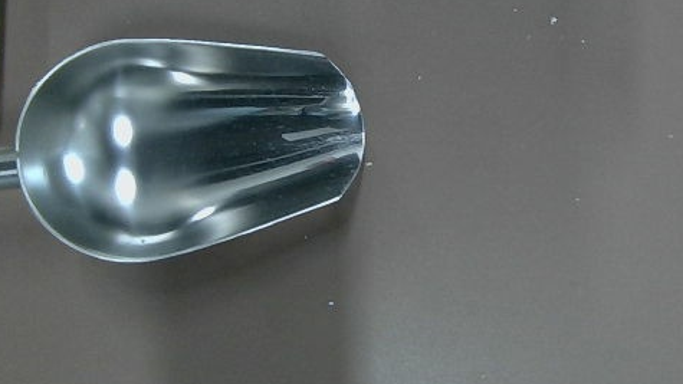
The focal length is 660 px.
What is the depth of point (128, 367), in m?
0.332
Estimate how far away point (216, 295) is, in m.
0.331
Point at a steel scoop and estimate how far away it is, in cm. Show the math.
Pixel: (163, 148)
Endpoints: (161, 39), (161, 258)
Apparent size = 258 - 39 = 219 px
True size ≈ 9.7 cm
Depth = focal length * true size / apparent size = 660 * 9.7 / 219 = 29.2 cm
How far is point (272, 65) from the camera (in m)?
0.308
